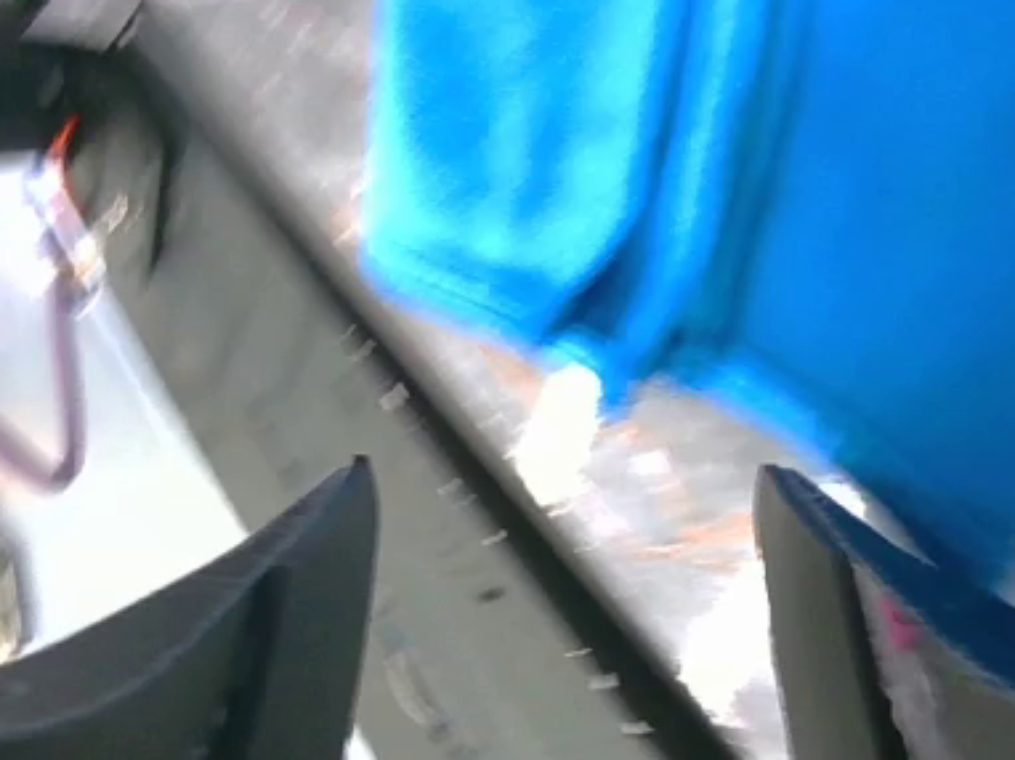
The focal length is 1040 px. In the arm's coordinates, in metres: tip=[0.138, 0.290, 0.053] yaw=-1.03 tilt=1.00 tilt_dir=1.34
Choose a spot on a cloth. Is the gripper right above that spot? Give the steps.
Cloth: pixel (854, 54)
Where the gripper would land: (753, 429)
Error right in the picture: about 0.020 m
Error up in the picture: about 0.061 m
Picture right, in the arm's axes = (cos(yaw), sin(yaw)) = (cos(-1.03), sin(-1.03)) = (0.515, -0.857)
Picture up, in the arm's axes = (-sin(yaw), cos(yaw)) = (0.857, 0.515)
Move = error right * picture right + error up * picture up = 0.020 * (0.515, -0.857) + 0.061 * (0.857, 0.515) = (0.063, 0.014) m
New position = tip + move = (0.138, 0.290) + (0.063, 0.014) = (0.201, 0.304) m
Length of the move = sqrt(0.063^2 + 0.014^2) = 0.065 m
Lined up (within 0.02 m)? 0.065 >= 0.02, so no
